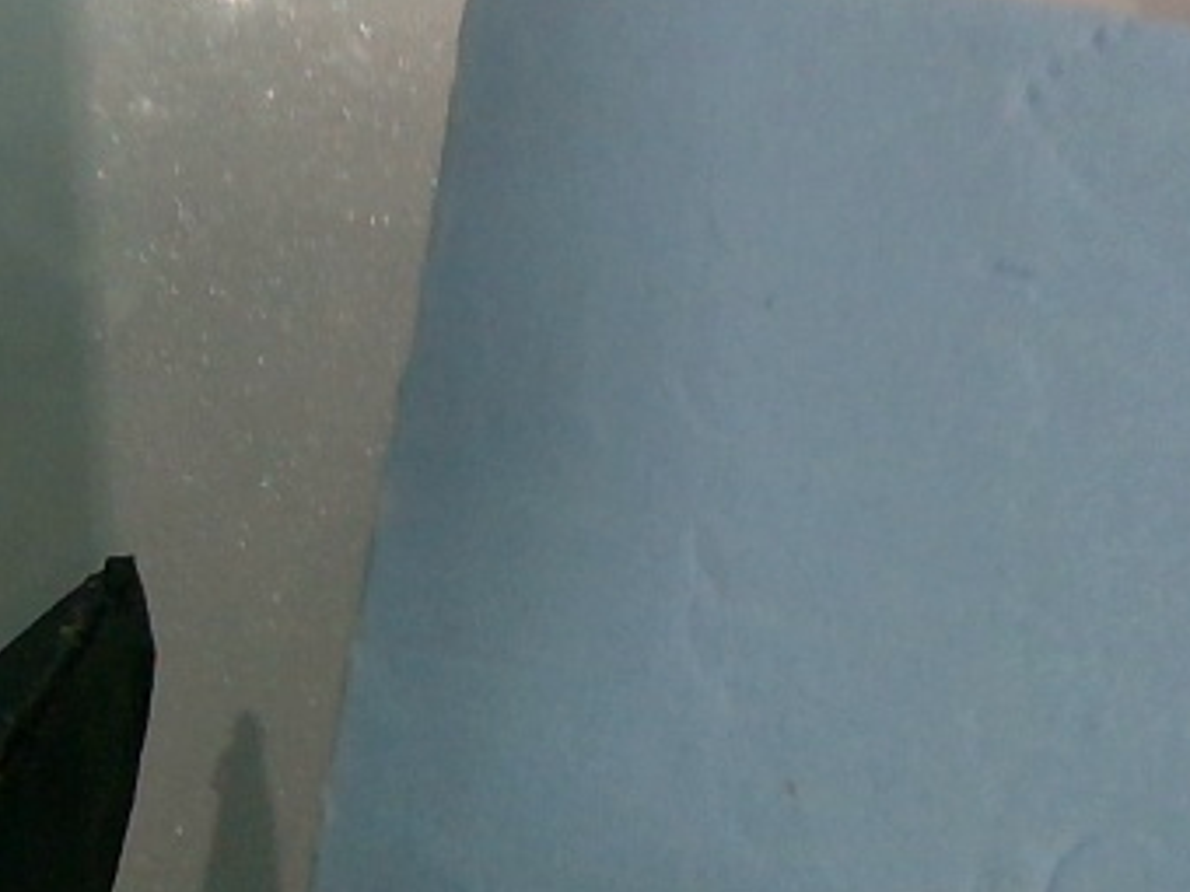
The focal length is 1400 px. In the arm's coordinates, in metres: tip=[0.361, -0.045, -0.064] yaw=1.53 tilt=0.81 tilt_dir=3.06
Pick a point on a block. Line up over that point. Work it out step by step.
Block: at (1016, 547)
Going straight down, the gripper lands at: (676, 548)
Error right in the image: about 0.010 m
Error up in the image: about -0.003 m
Image right, in the arm's axes = (cos(yaw), sin(yaw)) = (cos(1.53), sin(1.53)) = (0.041, 0.999)
Image up, in the arm's axes = (-sin(yaw), cos(yaw)) = (-0.999, 0.041)
Move = error right * image right + error up * image up = 0.010 * (0.041, 0.999) + (-0.003) * (-0.999, 0.041) = (0.003, 0.010) m
Goal = tip + move = (0.361, -0.045) + (0.003, 0.010) = (0.364, -0.035) m
Distance to move = sqrt(0.003^2 + 0.010^2) = 0.010 m
Lined up before the move (within 0.02 m)? 0.010 < 0.02, so yes
